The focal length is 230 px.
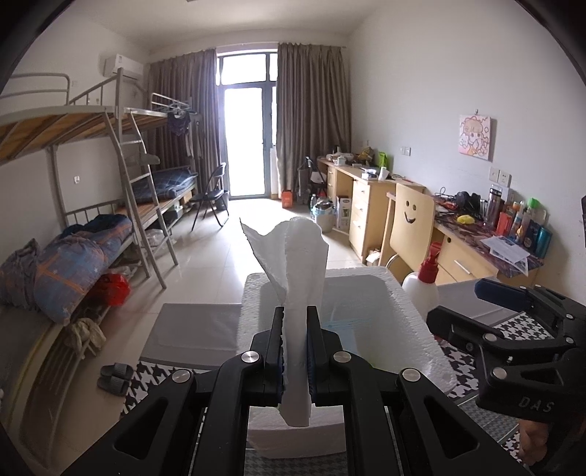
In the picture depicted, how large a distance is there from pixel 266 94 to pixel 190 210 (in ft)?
7.292

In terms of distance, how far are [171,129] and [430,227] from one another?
2.721 meters

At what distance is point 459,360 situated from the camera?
29.2cm

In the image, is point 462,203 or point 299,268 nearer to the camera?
point 299,268

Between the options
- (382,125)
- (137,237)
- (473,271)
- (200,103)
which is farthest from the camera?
(200,103)

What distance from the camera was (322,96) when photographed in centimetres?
289.5

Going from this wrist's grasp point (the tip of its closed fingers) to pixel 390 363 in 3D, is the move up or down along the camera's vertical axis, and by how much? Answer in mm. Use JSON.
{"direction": "down", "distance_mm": 82}

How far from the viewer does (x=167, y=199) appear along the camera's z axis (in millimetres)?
2416

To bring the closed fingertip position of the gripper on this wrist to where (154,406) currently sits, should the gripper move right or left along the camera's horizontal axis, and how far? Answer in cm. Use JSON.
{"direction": "left", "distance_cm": 4.4}

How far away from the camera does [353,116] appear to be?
2979 mm

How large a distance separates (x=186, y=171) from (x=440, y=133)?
3.329 meters

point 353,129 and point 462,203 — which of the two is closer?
point 462,203

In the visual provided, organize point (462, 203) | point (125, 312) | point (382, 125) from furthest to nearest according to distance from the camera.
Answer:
point (382, 125), point (125, 312), point (462, 203)

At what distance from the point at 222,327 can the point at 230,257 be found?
1.762 m

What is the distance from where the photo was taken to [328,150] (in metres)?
3.341

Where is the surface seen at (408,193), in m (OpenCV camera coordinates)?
(0.607, -0.330, 1.060)

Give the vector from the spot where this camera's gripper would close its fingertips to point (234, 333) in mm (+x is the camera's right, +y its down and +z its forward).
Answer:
(-108, 105, 247)

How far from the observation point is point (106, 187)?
2.036m

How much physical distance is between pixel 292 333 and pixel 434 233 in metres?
1.126

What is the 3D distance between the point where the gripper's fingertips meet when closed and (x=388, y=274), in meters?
0.170

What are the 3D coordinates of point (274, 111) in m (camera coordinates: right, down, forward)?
(-0.323, -2.294, 3.071)

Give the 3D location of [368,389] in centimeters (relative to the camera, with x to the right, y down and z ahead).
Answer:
(2.4, 4.3, 6.0)

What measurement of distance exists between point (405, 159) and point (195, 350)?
91.03 inches

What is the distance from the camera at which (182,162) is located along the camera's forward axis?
3.088m

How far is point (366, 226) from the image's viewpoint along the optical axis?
5.909 ft

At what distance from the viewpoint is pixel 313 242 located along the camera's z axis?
5.20 inches
